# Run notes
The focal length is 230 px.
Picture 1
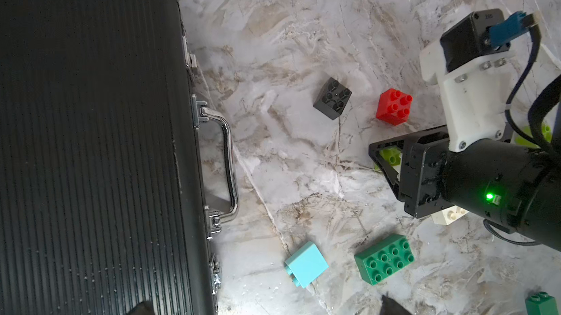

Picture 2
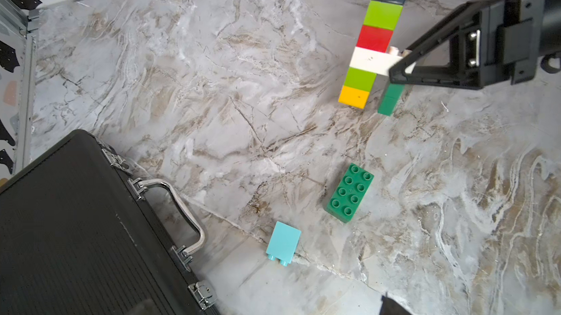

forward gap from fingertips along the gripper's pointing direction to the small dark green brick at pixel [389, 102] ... 0.222 m
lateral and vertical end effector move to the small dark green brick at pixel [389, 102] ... 0.149 m right; 0.046 m up
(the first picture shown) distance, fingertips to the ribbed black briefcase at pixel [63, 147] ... 0.192 m
